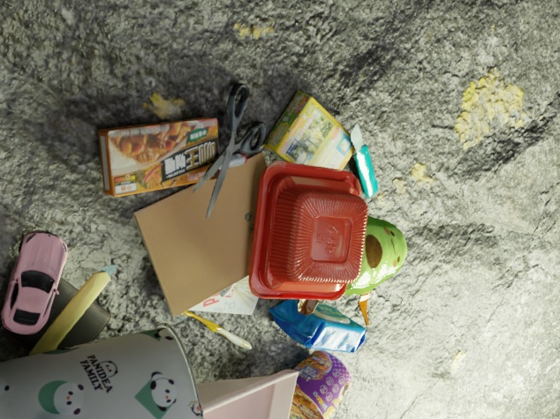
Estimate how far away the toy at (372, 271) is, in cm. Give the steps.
Opposite edges: (383, 220), (305, 315)
Real size ≈ 18.7 cm
Size in the image = √((383 - 305)² + (315 - 220)²) = 123 px
Focal length ≈ 810 px
Distance = focal length · real size / size in the image = 810 · 18.7 / 123 = 123.1 cm
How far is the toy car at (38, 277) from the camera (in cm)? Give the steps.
Opposite edges: (48, 232), (18, 336)
Real size ≈ 12.2 cm
Size in the image = √((48 - 18)² + (336 - 232)²) = 108 px
Distance = focal length · real size / size in the image = 810 · 12.2 / 108 = 91.5 cm
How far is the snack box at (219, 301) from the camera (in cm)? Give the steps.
Opposite edges: (188, 310), (248, 277)
Real size ≈ 9.6 cm
Size in the image = √((248 - 188)² + (310 - 277)²) = 68 px
Distance = focal length · real size / size in the image = 810 · 9.6 / 68 = 114.4 cm
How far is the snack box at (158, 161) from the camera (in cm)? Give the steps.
Opposite edges: (101, 164), (219, 151)
Real size ≈ 13.9 cm
Size in the image = √((219 - 101)² + (164 - 151)²) = 119 px
Distance = focal length · real size / size in the image = 810 · 13.9 / 119 = 94.6 cm
